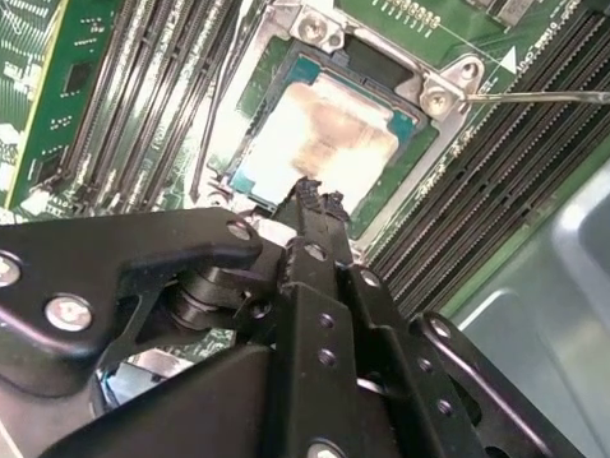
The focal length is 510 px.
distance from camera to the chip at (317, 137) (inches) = 7
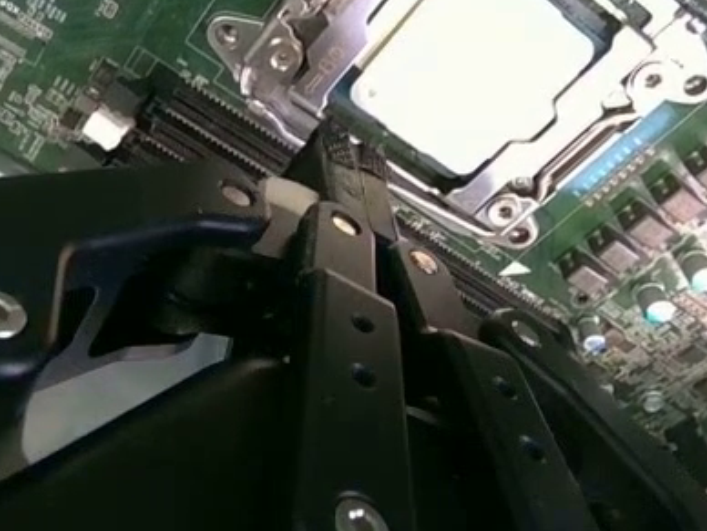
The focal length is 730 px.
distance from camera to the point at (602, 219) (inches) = 8
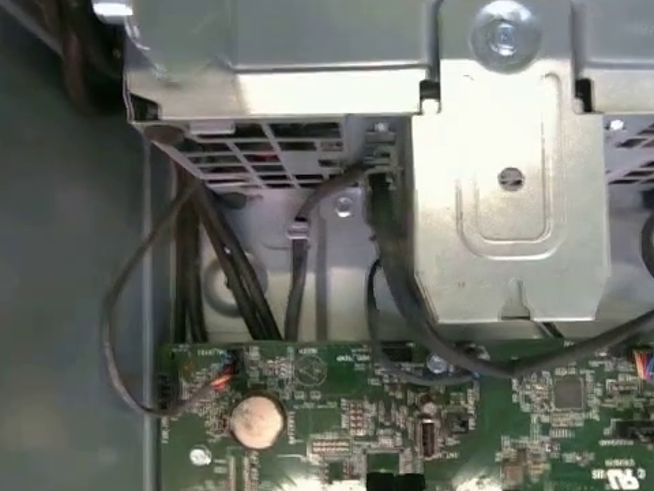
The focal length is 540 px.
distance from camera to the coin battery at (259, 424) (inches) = 8
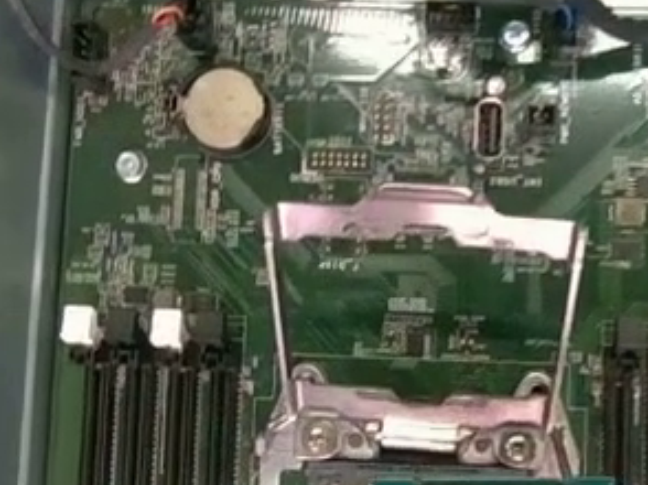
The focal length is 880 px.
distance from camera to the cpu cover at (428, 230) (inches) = 8
